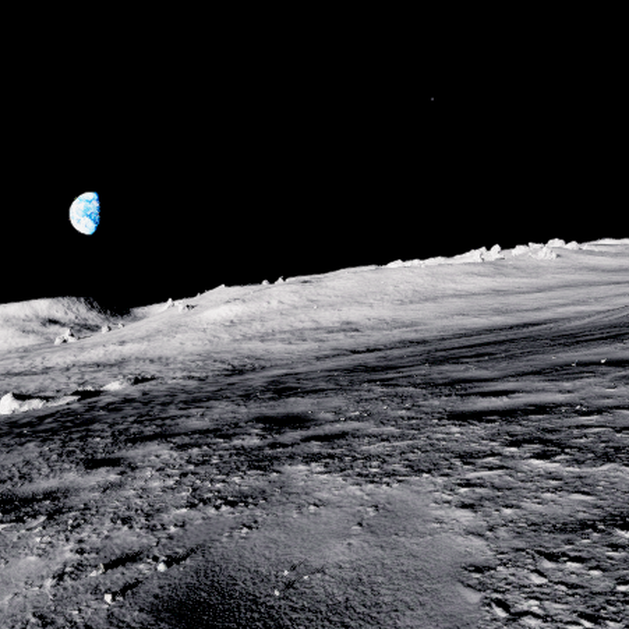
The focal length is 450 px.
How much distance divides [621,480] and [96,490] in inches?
137

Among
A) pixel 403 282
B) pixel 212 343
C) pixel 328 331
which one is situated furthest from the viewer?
pixel 403 282

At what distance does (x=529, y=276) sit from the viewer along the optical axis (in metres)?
74.4

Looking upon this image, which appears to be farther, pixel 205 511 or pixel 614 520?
pixel 205 511

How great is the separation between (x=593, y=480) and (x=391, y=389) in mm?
4269

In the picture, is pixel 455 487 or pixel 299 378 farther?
pixel 299 378

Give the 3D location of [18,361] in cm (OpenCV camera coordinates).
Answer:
(-4941, 818, 7447)

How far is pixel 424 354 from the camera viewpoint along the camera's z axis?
13254 mm

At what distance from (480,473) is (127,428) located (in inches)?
233

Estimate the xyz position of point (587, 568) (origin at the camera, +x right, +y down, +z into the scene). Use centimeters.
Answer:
(89, 83, 142)

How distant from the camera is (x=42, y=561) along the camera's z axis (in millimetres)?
2211

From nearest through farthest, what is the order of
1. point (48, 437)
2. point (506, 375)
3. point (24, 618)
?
1. point (24, 618)
2. point (506, 375)
3. point (48, 437)

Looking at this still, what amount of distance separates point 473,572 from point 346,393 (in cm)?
516

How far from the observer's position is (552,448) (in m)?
2.66

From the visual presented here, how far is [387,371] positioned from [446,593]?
813cm

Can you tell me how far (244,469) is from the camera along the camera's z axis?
3337 mm

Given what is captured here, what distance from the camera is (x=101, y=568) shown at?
195 centimetres

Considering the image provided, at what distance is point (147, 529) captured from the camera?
2.42m

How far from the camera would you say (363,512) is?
85.2 inches

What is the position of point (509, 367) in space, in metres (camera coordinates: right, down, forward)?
(2.92, 0.81, 6.64)

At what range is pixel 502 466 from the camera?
2.49 meters

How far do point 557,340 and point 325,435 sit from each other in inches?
286

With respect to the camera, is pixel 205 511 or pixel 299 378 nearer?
pixel 205 511
